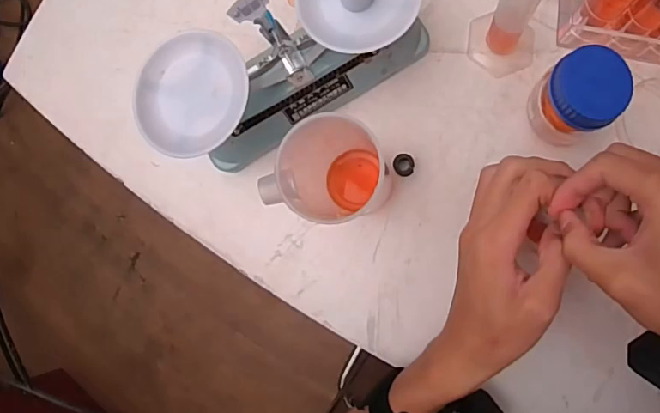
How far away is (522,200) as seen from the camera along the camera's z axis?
0.897 ft

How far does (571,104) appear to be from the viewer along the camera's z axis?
28.1 centimetres

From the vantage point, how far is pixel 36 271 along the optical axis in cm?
127.6

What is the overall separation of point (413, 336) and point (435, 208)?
0.328ft

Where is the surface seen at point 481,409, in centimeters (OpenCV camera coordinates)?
(10.4, 15.1, 35.2)

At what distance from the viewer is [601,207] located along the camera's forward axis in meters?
0.265

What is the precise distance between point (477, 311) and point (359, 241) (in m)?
0.132

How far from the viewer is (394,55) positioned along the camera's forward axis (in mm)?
374

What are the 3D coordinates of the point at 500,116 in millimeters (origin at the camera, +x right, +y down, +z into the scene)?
(130, -68, 382)

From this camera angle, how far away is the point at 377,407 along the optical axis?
13.59 inches

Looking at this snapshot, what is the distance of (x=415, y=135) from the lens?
1.291 ft

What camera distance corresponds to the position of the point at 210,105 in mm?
318

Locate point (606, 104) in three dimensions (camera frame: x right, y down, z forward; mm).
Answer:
(164, -57, 277)

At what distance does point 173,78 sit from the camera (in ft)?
1.058

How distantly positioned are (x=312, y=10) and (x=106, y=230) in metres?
1.105

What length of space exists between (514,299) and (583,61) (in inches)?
5.73
